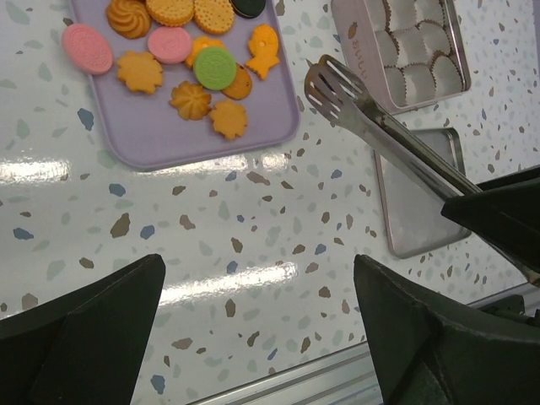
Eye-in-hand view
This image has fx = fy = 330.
Tell me if the small orange cookie seen at (141, 72) would slide into a 4 inches opening without touching the sides.
Answer: Yes.
Looking at this photo, what's the depth of the lilac tray?
Answer: 13.3 inches.
How far off is the lilac tray seen at (147, 134) from the small orange cookie seen at (141, 72)?
Answer: 2.4 inches.
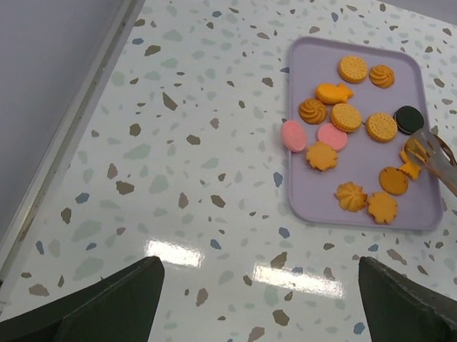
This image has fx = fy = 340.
Looking at this photo, what's the depth of the lilac tray?
Answer: 21.2 inches.
How far off is the small orange cookie seen at (321, 157) from the lilac tray seen at (316, 57)?
Answer: 7.5 inches.
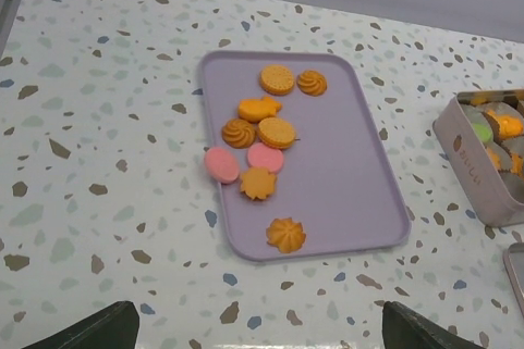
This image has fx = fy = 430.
Looking at this photo, what's the depth of the cookie seen at (276, 77)?
Answer: 22.2 inches.
How far off is the lilac tray seen at (336, 182) from the cookie seen at (276, 77)?
Answer: 6.6 inches.
